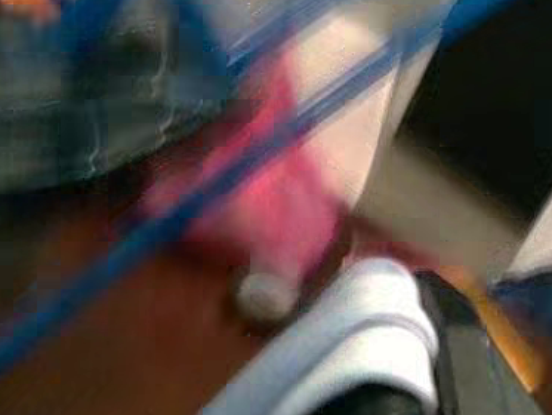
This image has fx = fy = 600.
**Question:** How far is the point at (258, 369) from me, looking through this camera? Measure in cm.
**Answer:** 8.4

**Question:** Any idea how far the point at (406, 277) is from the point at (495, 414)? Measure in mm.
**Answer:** 25

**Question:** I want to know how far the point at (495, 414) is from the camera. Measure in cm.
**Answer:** 6.9

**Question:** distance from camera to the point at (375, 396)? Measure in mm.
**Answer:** 69

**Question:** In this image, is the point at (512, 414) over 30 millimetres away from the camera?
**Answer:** yes

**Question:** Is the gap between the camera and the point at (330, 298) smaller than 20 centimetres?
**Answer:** yes

